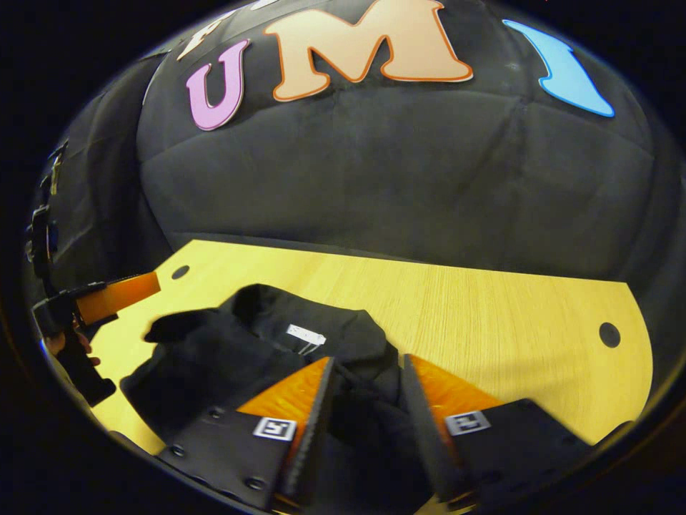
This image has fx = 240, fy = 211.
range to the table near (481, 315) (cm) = 23.7
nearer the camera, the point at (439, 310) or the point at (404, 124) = point at (439, 310)
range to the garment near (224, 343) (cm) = 23.9
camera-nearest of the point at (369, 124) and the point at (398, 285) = point at (398, 285)
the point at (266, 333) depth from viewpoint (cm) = 25.7
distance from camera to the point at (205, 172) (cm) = 52.1
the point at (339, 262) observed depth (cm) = 37.9
